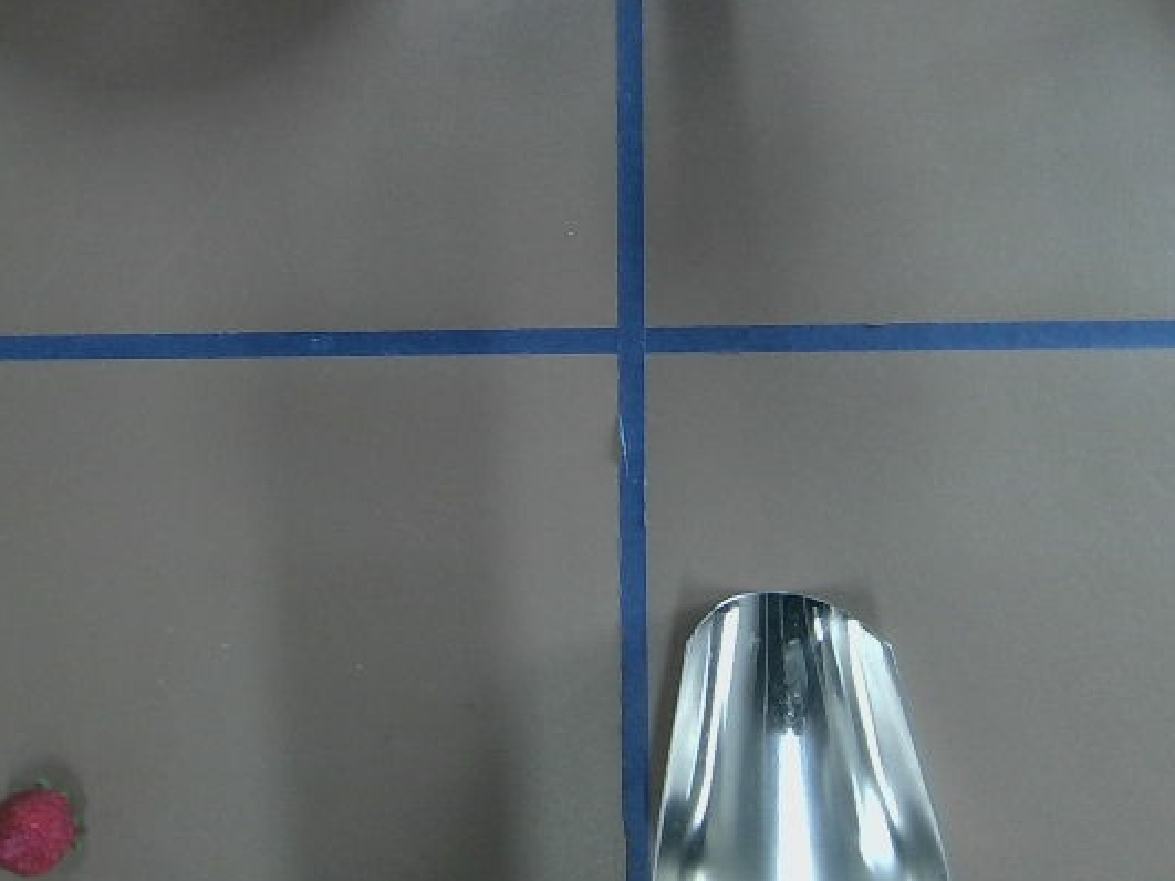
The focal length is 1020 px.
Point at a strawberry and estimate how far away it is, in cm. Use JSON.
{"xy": [34, 831], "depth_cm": 37.7}
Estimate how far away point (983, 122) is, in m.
0.379
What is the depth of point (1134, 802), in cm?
36.1
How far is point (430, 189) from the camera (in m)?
0.400
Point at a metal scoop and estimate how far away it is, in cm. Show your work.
Position in the image: (795, 782)
Opposite edges: (671, 742), (912, 742)
Apparent size = 912 - 671 = 241 px
Actual size ≈ 8.3 cm
Distance = focal length × actual size / apparent size = 1020 × 8.3 / 241 = 35.1 cm
